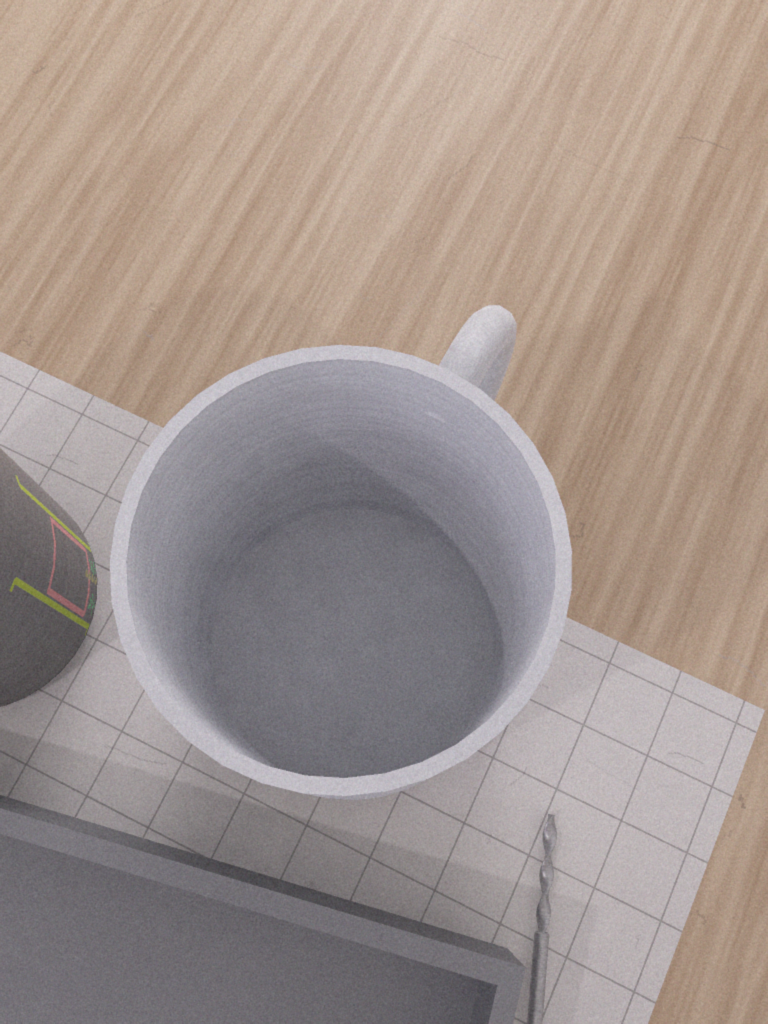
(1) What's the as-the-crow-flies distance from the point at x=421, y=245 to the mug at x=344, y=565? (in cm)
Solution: About 10.9 cm.
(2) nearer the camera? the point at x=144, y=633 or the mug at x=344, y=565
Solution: The point at x=144, y=633.
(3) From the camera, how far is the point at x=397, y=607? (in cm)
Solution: About 29.4 cm.
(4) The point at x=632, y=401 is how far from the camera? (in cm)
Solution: About 31.7 cm.
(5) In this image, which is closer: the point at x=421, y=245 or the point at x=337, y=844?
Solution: The point at x=337, y=844.
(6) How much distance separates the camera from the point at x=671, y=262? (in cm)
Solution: About 33.1 cm.
